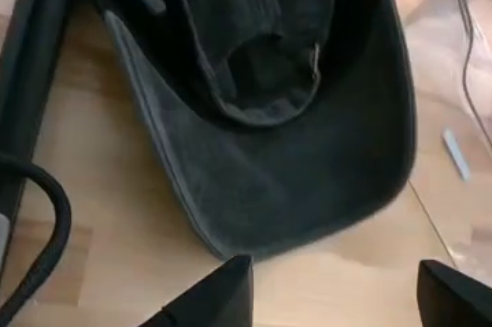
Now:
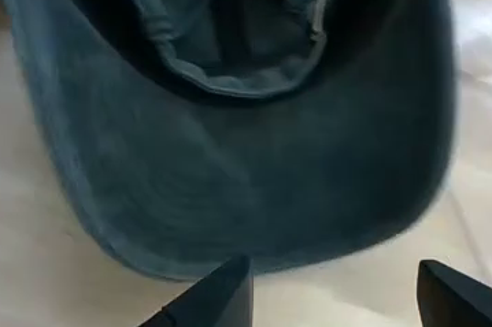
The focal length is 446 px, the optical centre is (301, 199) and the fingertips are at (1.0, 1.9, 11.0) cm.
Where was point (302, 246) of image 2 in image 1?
[316, 227]
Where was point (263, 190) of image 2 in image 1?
[287, 190]
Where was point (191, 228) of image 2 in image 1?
[243, 221]
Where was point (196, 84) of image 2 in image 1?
[241, 121]
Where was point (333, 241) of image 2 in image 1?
[337, 220]
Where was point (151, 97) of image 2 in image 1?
[209, 134]
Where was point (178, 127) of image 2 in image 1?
[227, 152]
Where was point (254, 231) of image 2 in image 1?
[285, 221]
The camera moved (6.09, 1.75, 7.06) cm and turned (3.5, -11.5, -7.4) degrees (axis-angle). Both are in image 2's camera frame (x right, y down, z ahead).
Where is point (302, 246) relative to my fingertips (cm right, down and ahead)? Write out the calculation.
Match in image 1: (316, 227)
Lens distortion: small
Corrected for the turn = (316, 227) rotated by (-3.5, 11.5, 7.4) degrees = (402, 263)
Parallax in x = 402 - 302 = 100 px
Pixels from centre = 402 - 301 = 101 px
Depth = (focal length * move right - pixels from centre * move ahead) / parallax = (446 * 6.09 - 101 * 7.06) / 100 = (2716.14 - 713.06) / 100 = 2003.08 / 100 = 20.0 cm
Right of the camera = (x - centre x) * depth / focal length = (302 - 301) * 20.0 / 446 = 0.0 cm
Down from the camera = (y - centre y) * depth / focal length = (246 - 199) * 20.0 / 446 = 2.1 cm
From the fingertips = (right, down, depth) - fingertips = (0.0, 2.1, 20.0) - (1.0, 1.9, 11.0) = (-1.0, 0.2, 9.0) cm
Is that point where the fingertips would close? no
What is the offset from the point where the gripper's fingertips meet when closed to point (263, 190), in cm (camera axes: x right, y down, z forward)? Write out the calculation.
Match in image 1: (287, 190)
Lens distortion: small
Corrected for the turn = (287, 190) rotated by (-3.5, 11.5, 7.4) degrees = (377, 221)
Parallax in x = 377 - 263 = 114 px
Pixels from centre = 377 - 301 = 76 px
Depth = (focal length * move right - pixels from centre * move ahead) / parallax = (446 * 6.09 - 76 * 7.06) / 114 = (2716.14 - 536.56) / 114 = 2179.58 / 114 = 19.1 cm
Right of the camera = (x - centre x) * depth / focal length = (263 - 301) * 19.1 / 446 = -1.6 cm
Down from the camera = (y - centre y) * depth / focal length = (190 - 199) * 19.1 / 446 = -0.4 cm
From the fingertips = (right, down, depth) - fingertips = (-1.6, -0.4, 19.1) - (1.0, 1.9, 11.0) = (-2.6, -2.3, 8.1) cm
Is that point where the fingertips would close? no
